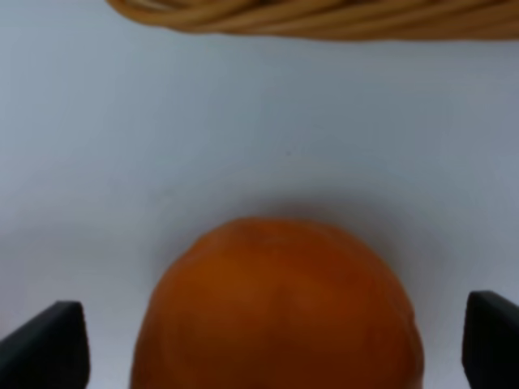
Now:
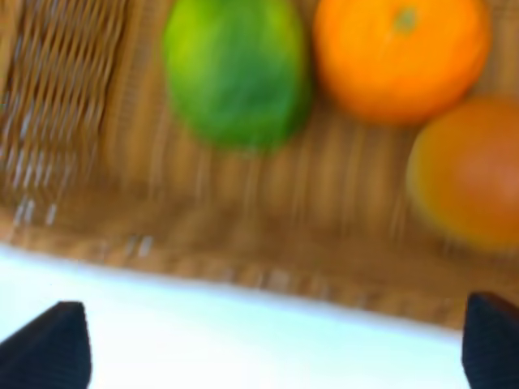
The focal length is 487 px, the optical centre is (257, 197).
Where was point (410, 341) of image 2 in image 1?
out of view
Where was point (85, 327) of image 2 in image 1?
on the gripper
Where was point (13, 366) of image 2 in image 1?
on the gripper
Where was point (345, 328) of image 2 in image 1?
out of view
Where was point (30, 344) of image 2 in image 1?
on the gripper
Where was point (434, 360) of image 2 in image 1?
out of view
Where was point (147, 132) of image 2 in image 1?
out of view
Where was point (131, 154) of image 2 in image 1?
out of view
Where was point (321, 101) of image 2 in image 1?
out of view
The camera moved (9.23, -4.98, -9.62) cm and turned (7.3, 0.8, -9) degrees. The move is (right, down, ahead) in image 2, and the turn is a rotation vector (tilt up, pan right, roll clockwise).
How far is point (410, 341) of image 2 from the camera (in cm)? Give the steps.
In image 1: out of view, so can't triangulate
Estimated depth ≈ 25.6 cm
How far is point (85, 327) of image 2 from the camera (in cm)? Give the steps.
In image 1: it moves with the camera, so can't triangulate
Estimated depth ≈ 11.9 cm
